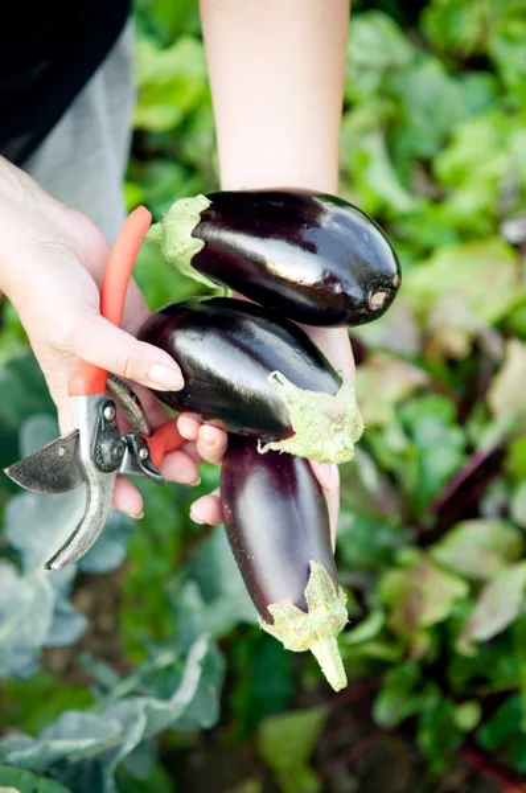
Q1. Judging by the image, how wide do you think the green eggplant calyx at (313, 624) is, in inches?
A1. Just about 1.7 in.

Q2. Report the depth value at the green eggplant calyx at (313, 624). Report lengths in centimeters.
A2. I'd estimate 72.2 cm.

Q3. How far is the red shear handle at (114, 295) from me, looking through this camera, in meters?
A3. That's 0.764 m.

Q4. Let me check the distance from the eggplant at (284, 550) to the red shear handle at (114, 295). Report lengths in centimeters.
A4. Looks like 16.9 cm.

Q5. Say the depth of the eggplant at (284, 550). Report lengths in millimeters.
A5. Somewhere near 735 mm.

